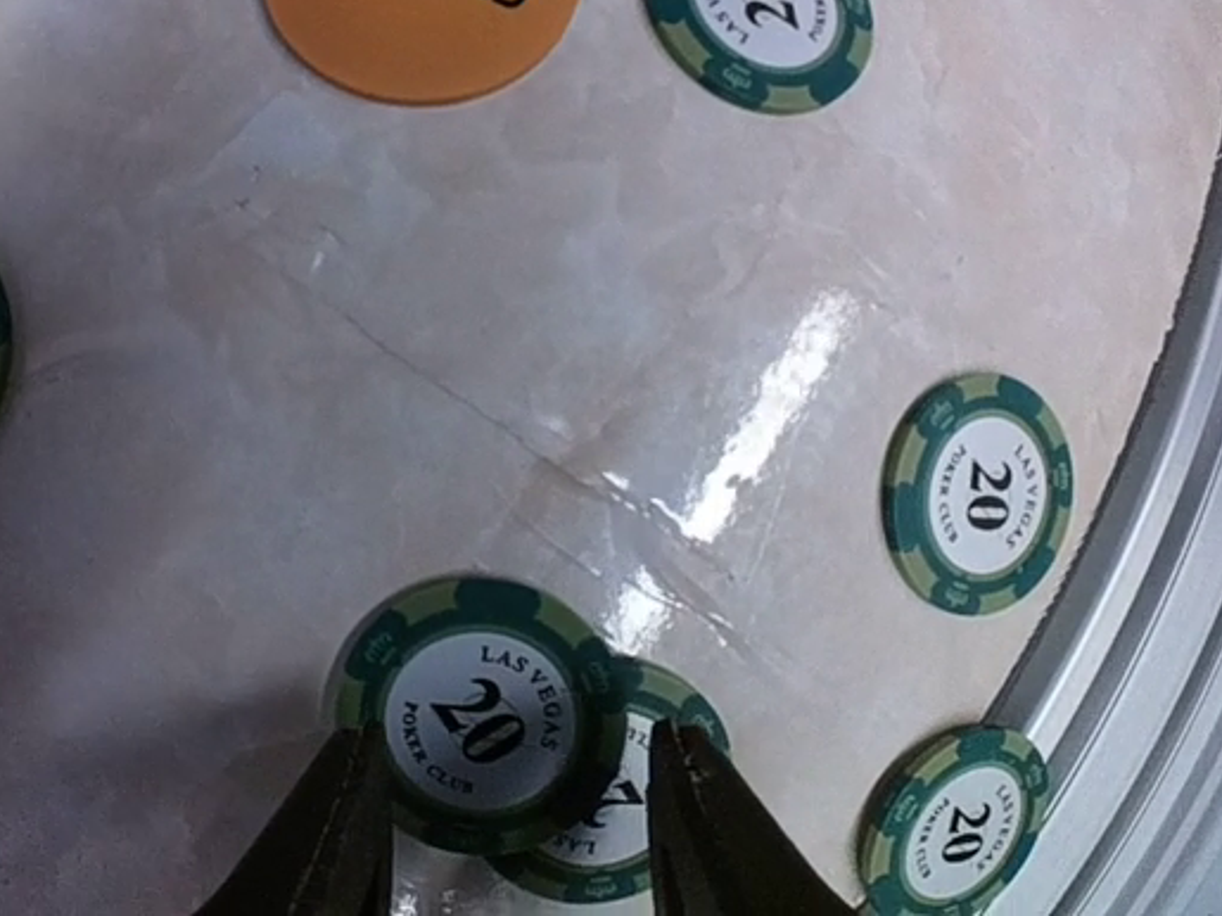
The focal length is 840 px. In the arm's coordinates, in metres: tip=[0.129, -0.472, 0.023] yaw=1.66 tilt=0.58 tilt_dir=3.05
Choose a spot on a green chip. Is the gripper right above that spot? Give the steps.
Green chip: at (480, 722)
Spot straight below the gripper: (506, 728)
Error right in the image: about -0.003 m
Error up in the image: about 0.001 m
Image right, in the arm's axes = (cos(yaw), sin(yaw)) = (cos(1.66), sin(1.66)) = (-0.089, 0.996)
Image up, in the arm's axes = (-sin(yaw), cos(yaw)) = (-0.996, -0.089)
Move = error right * image right + error up * image up = -0.003 * (-0.089, 0.996) + 0.001 * (-0.996, -0.089) = (-0.001, -0.003) m
Target = tip + move = (0.129, -0.472) + (-0.001, -0.003) = (0.128, -0.475) m
Distance to move = sqrt((-0.001)^2 + (-0.003)^2) = 0.003 m
Lined up (within 0.02 m)? 0.003 < 0.02, so yes
